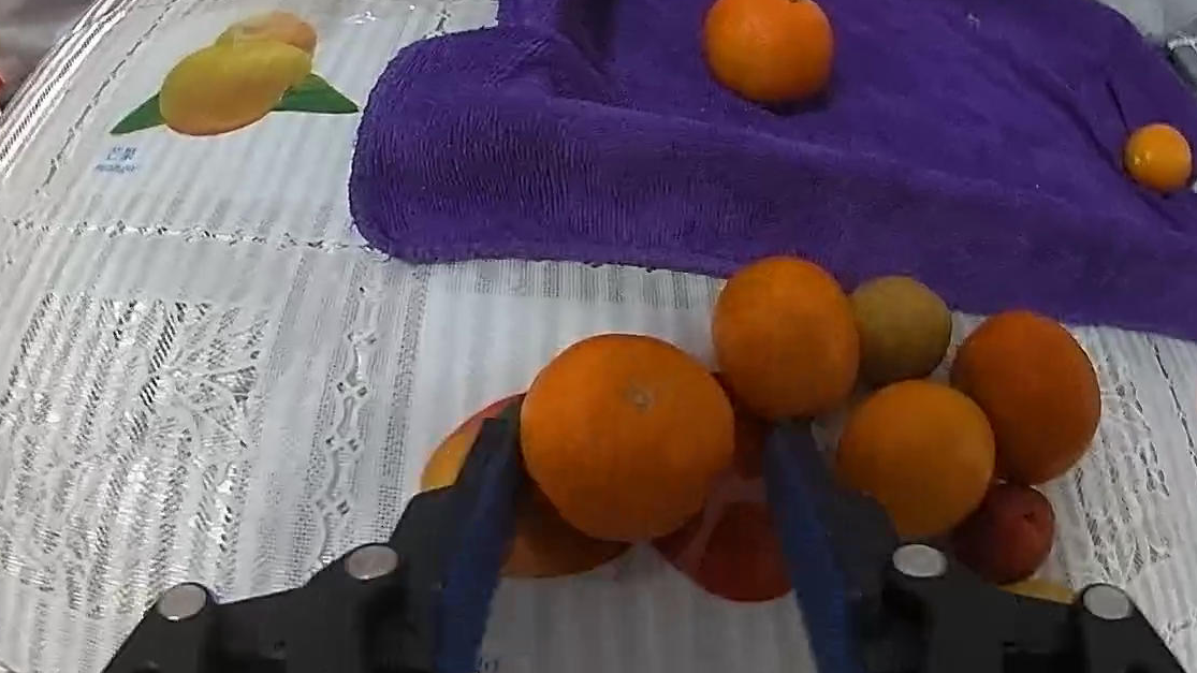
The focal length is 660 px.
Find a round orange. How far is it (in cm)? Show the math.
Pixel: (627, 422)
Edge pixels: (535, 379), (707, 490)
Apparent span = sqrt((707 - 535)**2 + (490 - 379)**2) = 205 px
Physical span ~ 3.6 cm
Distance = focal length * physical span / apparent span = 660 * 3.6 / 205 = 11.6 cm
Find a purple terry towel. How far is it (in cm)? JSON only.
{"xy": [573, 77], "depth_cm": 14.8}
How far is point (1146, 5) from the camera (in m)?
0.343
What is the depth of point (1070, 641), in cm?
6.0
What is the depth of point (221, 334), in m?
0.130
